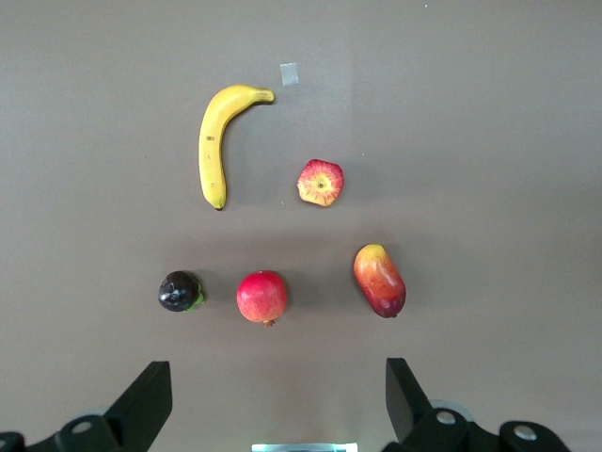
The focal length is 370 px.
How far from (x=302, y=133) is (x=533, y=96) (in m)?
0.349

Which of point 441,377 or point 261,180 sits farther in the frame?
point 441,377

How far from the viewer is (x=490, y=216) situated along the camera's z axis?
57.7cm

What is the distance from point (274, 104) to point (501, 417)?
678 mm

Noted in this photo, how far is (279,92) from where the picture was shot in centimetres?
53.8

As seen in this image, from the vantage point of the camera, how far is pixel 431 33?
0.520m

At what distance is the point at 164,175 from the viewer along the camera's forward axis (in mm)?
563

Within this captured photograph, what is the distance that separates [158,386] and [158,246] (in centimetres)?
48.0

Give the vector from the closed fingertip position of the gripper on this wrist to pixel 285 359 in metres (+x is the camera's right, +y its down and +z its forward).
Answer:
(-0.022, 0.162, 0.468)

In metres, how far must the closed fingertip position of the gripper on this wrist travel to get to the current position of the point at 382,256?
0.408

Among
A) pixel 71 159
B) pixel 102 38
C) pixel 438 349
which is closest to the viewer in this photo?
pixel 102 38

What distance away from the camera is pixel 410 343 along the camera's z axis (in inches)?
24.64

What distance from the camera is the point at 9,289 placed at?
602 millimetres

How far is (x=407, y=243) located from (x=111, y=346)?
0.532 metres

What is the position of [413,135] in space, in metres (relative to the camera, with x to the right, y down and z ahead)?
(0.166, -0.144, 0.551)

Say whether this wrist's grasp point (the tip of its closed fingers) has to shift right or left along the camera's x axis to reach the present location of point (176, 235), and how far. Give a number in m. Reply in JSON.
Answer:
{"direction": "left", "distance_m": 0.194}

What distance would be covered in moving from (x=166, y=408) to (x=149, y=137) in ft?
1.606

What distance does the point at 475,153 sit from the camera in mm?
557

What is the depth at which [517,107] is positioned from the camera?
54.2 cm

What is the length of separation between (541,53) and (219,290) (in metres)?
0.608

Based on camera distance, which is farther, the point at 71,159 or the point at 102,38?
the point at 71,159

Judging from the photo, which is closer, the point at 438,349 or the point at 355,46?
the point at 355,46

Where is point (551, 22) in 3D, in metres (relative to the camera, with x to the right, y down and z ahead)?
(0.354, -0.297, 0.518)

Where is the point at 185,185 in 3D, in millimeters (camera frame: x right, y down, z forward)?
(-184, -70, 566)

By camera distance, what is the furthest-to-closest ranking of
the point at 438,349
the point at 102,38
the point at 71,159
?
the point at 438,349 → the point at 71,159 → the point at 102,38

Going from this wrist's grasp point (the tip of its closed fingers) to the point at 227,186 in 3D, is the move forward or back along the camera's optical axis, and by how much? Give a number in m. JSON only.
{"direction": "forward", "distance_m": 0.403}

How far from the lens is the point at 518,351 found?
0.630m
